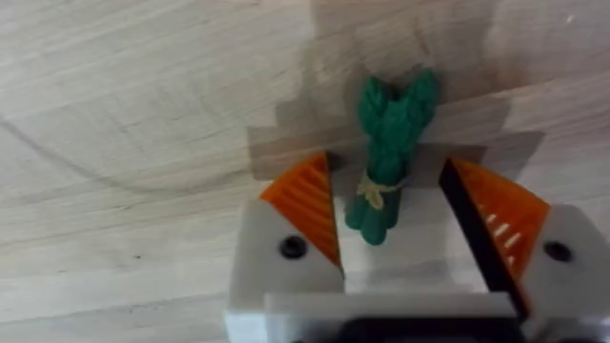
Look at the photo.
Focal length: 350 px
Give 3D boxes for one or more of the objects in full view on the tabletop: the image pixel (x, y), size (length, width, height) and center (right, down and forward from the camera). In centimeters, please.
- green toy asparagus bundle: [394, 122], [8.9, 3.0, 2.3], [3.6, -0.4, 16.8] cm

